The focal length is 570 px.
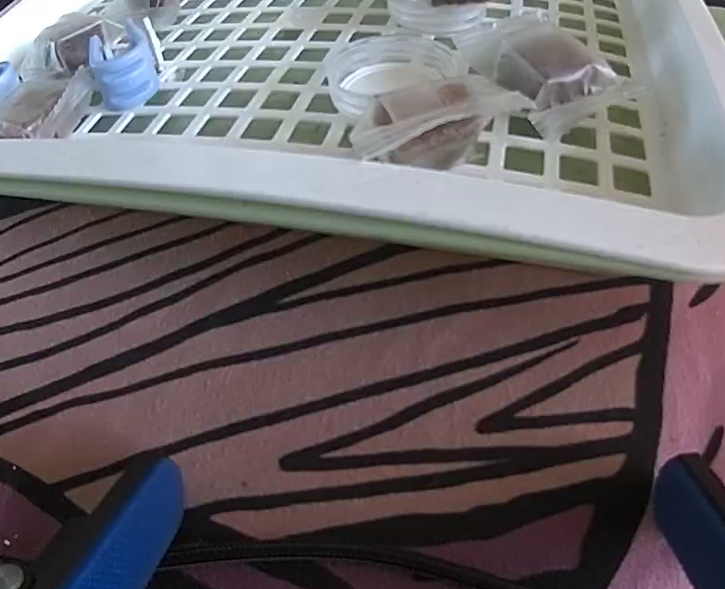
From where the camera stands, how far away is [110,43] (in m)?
0.18

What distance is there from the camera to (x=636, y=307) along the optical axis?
13.0cm

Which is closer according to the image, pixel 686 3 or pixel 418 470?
pixel 418 470

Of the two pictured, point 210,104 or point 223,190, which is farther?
point 210,104

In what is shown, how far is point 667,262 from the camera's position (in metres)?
0.10

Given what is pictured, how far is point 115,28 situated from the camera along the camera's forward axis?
186mm

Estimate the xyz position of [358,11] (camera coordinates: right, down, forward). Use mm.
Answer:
(-4, -114, 210)

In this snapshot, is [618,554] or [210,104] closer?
[618,554]

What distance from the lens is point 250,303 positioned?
14.1cm

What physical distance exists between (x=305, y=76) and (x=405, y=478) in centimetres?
13.4

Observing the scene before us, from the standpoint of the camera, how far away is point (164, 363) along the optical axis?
0.435 feet

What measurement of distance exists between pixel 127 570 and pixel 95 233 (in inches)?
4.38

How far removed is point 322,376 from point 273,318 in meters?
0.02

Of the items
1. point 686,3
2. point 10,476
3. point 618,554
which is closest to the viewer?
point 618,554

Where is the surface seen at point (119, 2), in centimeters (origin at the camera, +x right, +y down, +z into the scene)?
(-12.6, -14.6, 24.2)

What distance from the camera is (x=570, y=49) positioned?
0.15 m

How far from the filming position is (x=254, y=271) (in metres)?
0.15

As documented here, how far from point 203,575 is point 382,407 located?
0.05 meters

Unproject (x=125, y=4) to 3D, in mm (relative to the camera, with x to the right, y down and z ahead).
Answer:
(-121, -142, 238)

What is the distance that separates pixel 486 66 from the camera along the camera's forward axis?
159mm

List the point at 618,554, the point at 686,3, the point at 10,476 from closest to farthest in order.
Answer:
the point at 618,554 < the point at 10,476 < the point at 686,3

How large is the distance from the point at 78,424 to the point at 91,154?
0.213ft

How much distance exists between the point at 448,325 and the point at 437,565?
5.6 cm
